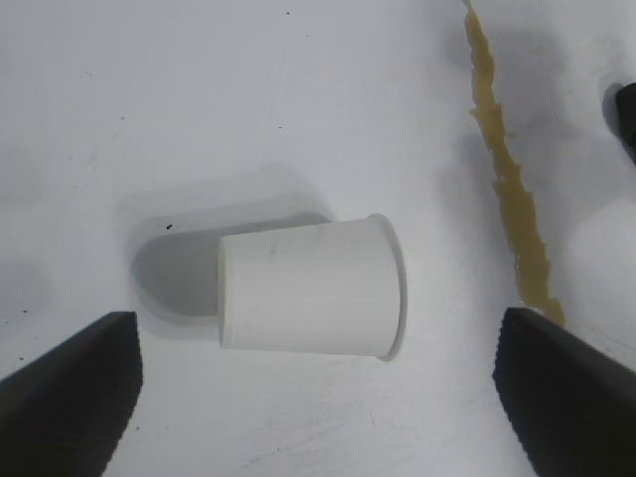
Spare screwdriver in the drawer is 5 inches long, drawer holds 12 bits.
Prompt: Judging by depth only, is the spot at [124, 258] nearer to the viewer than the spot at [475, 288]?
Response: Yes

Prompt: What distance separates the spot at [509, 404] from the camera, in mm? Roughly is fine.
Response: 118 mm

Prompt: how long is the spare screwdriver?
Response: The spare screwdriver is 5 inches long.

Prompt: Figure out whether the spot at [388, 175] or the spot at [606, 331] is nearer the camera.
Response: The spot at [388, 175]

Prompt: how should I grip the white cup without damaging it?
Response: Close gently across its sides with light force so the wall doesn't get crushed.

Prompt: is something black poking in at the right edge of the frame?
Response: Yes, part of a black object is visible at the right edge.

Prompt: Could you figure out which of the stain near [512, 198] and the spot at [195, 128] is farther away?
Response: The stain near [512, 198]

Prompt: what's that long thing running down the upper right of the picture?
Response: It's an uneven brown streak on the white surface.

